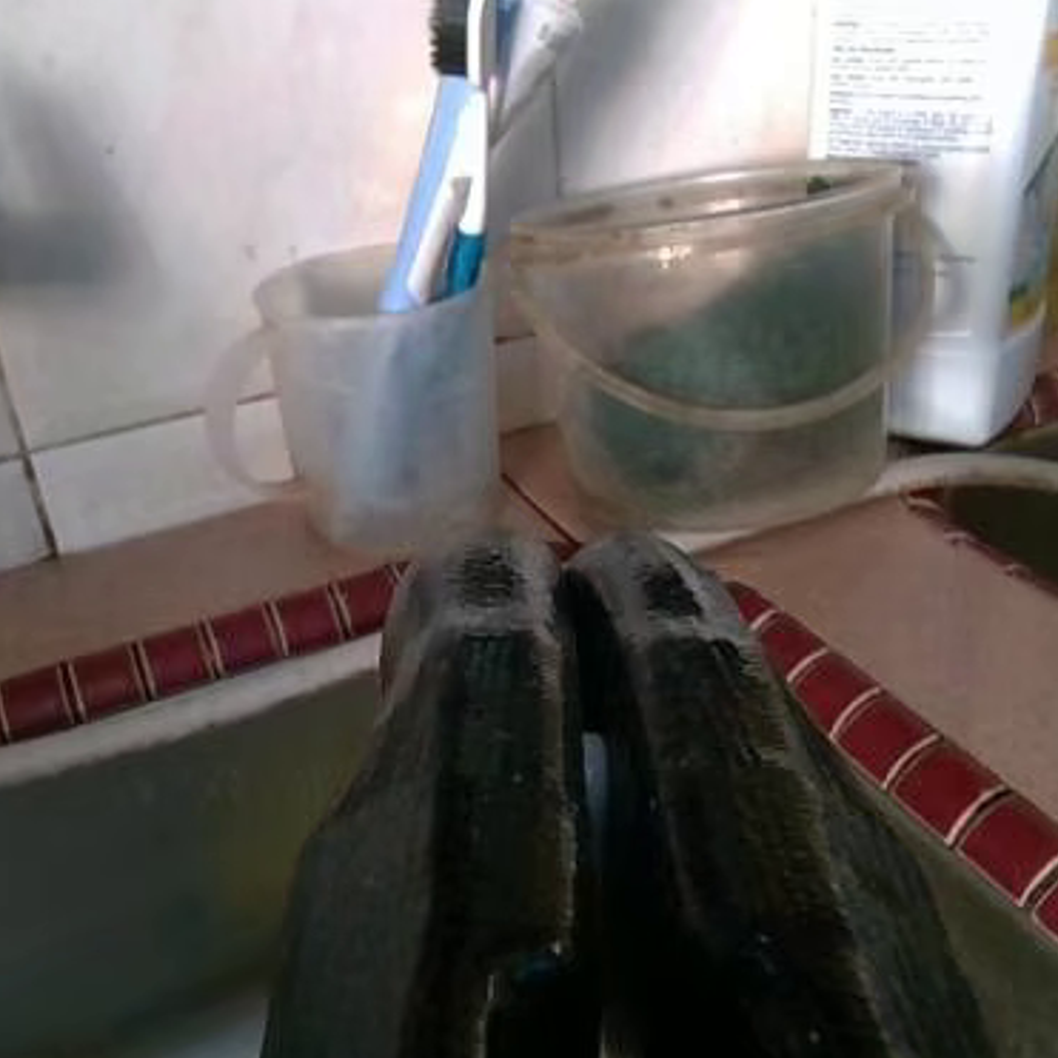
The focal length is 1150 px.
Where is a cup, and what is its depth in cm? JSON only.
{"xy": [386, 397], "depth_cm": 32.0}
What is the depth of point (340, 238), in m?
0.36
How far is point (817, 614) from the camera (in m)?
0.31
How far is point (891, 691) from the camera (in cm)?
27.6
